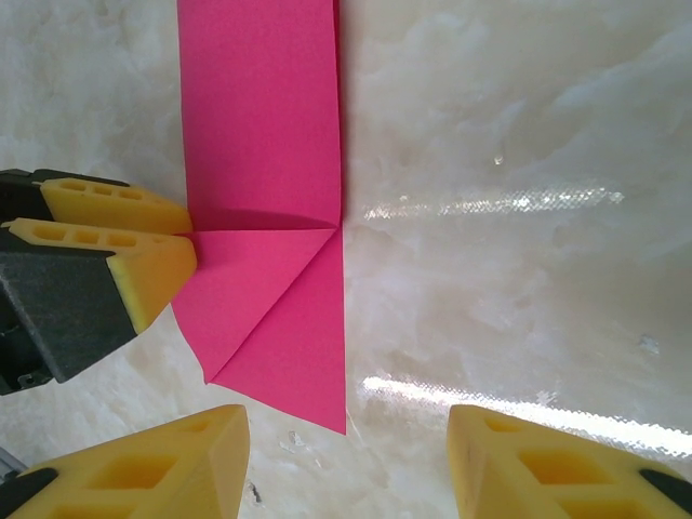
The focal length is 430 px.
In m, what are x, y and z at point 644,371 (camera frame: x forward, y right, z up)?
(0.116, 0.082, -0.030)

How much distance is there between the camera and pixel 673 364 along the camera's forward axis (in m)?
0.112

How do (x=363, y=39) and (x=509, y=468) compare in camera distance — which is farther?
(x=363, y=39)

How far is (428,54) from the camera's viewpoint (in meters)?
0.136

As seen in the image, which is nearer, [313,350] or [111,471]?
[111,471]

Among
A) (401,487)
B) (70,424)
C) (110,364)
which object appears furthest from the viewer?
(70,424)

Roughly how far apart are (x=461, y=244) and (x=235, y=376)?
14.1 centimetres

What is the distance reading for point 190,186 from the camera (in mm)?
216

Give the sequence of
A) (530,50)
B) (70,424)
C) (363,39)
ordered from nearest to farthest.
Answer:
(530,50) → (363,39) → (70,424)

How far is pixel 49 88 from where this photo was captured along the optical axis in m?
0.289

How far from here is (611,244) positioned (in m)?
0.116

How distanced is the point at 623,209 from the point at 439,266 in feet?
0.184

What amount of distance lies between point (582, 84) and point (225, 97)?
14.4 cm

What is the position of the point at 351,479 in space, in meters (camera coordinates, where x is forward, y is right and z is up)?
(0.185, 0.002, -0.094)

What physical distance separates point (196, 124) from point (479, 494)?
0.196 m

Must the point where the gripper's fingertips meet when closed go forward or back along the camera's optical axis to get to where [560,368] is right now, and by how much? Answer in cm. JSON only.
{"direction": "forward", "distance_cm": 3.5}

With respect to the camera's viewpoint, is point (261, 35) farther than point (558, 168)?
Yes

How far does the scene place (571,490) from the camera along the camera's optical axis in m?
0.058

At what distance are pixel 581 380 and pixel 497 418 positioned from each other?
60 millimetres

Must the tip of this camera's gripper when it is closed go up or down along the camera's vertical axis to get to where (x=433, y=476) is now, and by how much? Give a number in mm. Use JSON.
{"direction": "down", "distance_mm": 46}

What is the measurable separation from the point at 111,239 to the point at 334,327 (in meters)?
0.095

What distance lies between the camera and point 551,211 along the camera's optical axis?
0.123 metres

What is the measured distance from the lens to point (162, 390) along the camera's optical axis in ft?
0.880

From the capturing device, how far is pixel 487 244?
0.136 meters

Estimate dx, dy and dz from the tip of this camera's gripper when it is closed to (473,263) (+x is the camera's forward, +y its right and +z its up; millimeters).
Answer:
(46, 41, 36)

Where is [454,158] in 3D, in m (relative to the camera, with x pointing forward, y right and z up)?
(0.137, 0.035, 0.034)

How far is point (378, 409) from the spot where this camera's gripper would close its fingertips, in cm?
8.2
